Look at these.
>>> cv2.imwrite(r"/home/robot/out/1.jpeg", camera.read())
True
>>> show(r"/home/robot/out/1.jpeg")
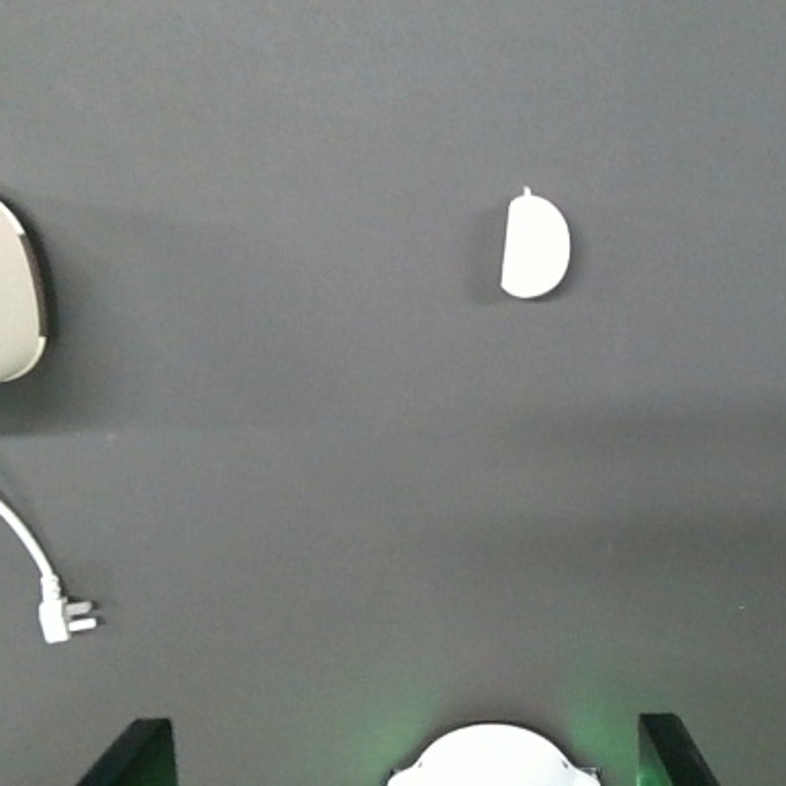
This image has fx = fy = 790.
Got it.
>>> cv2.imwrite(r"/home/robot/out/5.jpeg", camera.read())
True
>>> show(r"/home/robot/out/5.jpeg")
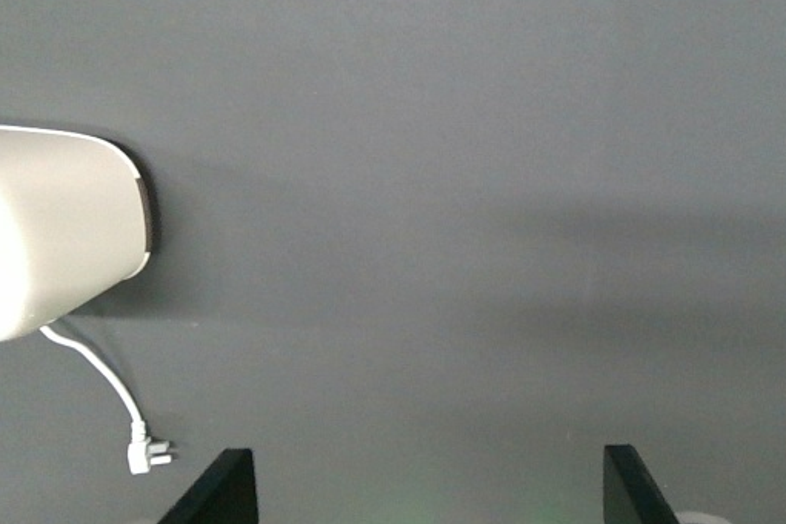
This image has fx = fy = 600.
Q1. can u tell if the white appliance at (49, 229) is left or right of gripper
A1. left

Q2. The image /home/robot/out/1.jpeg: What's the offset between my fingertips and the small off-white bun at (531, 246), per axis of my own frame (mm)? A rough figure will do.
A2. right by 56, up by 174, forward by 360

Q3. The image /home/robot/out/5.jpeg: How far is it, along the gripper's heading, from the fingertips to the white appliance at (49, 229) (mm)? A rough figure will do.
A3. 262

